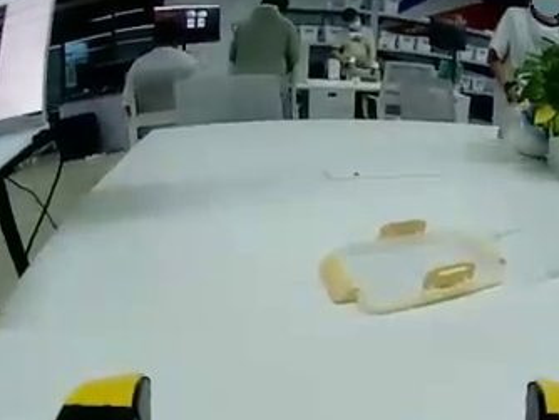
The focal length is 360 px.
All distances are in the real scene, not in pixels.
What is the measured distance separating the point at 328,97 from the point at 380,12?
3.679 metres

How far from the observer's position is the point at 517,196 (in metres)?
0.542

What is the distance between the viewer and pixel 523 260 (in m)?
0.350

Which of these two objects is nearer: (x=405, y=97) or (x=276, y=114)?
(x=276, y=114)

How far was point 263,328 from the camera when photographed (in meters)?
0.285

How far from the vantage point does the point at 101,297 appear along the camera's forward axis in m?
0.325

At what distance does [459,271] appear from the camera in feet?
0.964

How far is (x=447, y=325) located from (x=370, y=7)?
21.688ft

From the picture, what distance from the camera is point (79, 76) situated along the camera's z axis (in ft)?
14.701

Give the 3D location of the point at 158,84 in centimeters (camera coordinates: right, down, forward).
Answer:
(-85.6, -84.6, 222.3)

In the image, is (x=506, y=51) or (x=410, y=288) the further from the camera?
(x=506, y=51)

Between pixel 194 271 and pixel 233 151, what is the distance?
0.496m

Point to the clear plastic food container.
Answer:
[412,270]

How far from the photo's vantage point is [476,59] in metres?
4.715

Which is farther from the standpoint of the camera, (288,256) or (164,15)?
(164,15)

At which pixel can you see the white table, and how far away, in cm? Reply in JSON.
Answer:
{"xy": [230, 357], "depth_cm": 25.6}

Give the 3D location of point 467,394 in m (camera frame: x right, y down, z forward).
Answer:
(0.129, 0.133, 0.200)

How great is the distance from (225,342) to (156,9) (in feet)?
11.435

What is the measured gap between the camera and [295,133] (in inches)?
39.63
